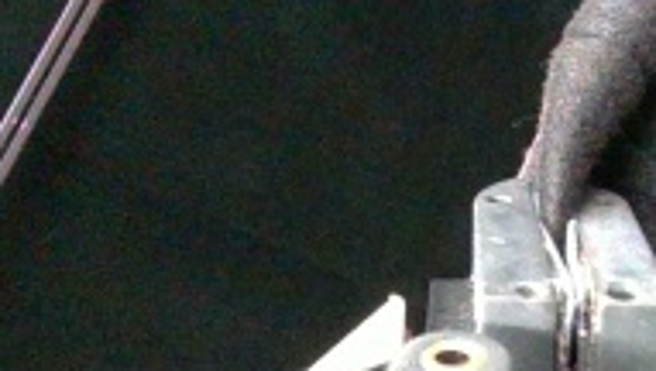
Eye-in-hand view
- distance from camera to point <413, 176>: 1.46 m
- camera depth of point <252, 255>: 1.39 m
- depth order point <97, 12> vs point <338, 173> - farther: point <338, 173>
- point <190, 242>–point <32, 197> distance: 0.25 m
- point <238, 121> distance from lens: 1.33 m
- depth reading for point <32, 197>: 1.26 m
